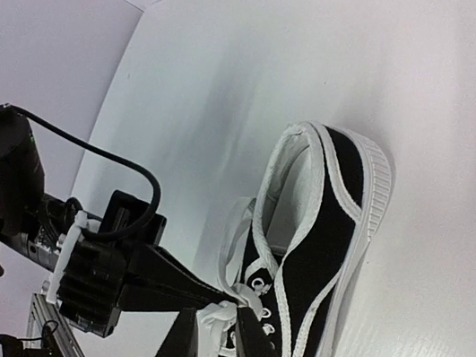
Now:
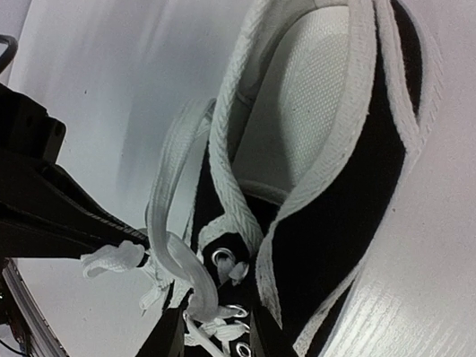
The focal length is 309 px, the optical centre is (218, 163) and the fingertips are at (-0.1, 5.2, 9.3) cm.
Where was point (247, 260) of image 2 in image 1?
[270, 282]
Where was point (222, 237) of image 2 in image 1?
[258, 271]
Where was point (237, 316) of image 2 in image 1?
[264, 316]
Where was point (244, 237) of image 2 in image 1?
[269, 271]
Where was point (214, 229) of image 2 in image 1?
[254, 266]
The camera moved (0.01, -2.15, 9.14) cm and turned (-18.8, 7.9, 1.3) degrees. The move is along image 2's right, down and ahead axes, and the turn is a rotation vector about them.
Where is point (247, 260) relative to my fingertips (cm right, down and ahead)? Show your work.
Match in image 1: (270, 282)
Lens distortion: too large to triangulate
Depth by eye: about 10.3 cm
Right of the camera = (x - centre x) * depth / focal length = (247 - 218) * 10.3 / 309 = 1.0 cm
Down from the camera = (y - centre y) * depth / focal length = (260 - 163) * 10.3 / 309 = 3.2 cm
From the fingertips = (right, down, depth) - fingertips = (1.0, 3.2, 10.3) - (-0.1, 5.2, 9.3) = (1.1, -2.0, 1.0) cm
Between the fingers? no
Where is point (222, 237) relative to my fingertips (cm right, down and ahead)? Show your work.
Match in image 1: (258, 271)
Lens distortion: too large to triangulate
Depth by eye: about 10.4 cm
Right of the camera = (x - centre x) * depth / focal length = (222 - 218) * 10.4 / 309 = 0.1 cm
Down from the camera = (y - centre y) * depth / focal length = (237 - 163) * 10.4 / 309 = 2.5 cm
From the fingertips = (right, down, depth) - fingertips = (0.1, 2.5, 10.4) - (-0.1, 5.2, 9.3) = (0.2, -2.7, 1.1) cm
Between the fingers? no
